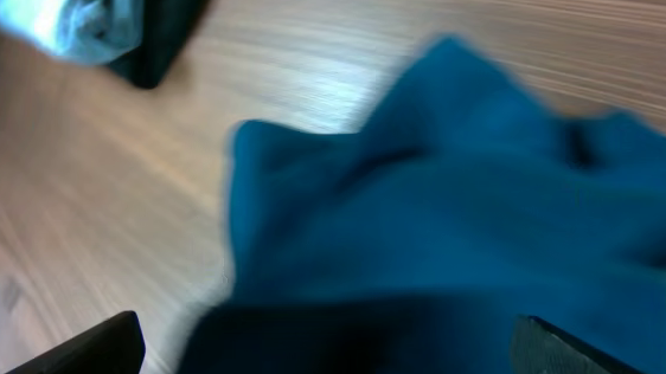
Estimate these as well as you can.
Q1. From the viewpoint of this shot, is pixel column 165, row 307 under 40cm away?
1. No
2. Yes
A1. 2

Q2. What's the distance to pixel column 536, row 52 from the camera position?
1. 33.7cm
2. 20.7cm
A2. 2

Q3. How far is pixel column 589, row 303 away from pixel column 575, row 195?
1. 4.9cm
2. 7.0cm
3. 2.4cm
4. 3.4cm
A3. 1

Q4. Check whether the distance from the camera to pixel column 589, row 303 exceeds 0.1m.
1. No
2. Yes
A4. 2

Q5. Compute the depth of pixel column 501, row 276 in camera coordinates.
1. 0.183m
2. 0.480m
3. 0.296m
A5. 1

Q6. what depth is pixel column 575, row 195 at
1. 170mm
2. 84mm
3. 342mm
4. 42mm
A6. 1

